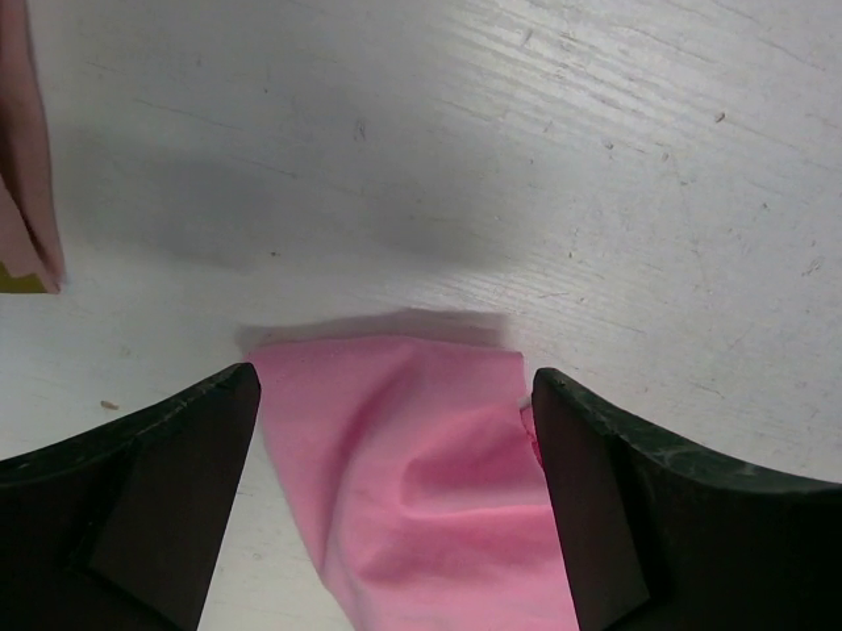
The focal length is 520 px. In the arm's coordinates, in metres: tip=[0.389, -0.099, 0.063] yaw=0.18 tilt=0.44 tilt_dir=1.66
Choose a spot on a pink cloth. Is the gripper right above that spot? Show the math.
Pink cloth: at (399, 443)
Going straight down, the gripper lands at: (392, 311)
Gap right in the picture ~ 0.002 m
Gap up in the picture ~ -0.056 m
Picture right, in the arm's axes = (cos(yaw), sin(yaw)) = (cos(0.18), sin(0.18)) = (0.984, 0.179)
Picture up, in the arm's axes = (-sin(yaw), cos(yaw)) = (-0.179, 0.984)
Move = gap right * picture right + gap up * picture up = 0.002 * (0.984, 0.179) + (-0.056) * (-0.179, 0.984) = (0.012, -0.055) m
Goal = tip + move = (0.389, -0.099) + (0.012, -0.055) = (0.401, -0.154) m
Distance to move = sqrt(0.012**2 + (-0.055)**2) = 0.056 m
Lined up (within 0.02 m)? 0.056 >= 0.02, so no
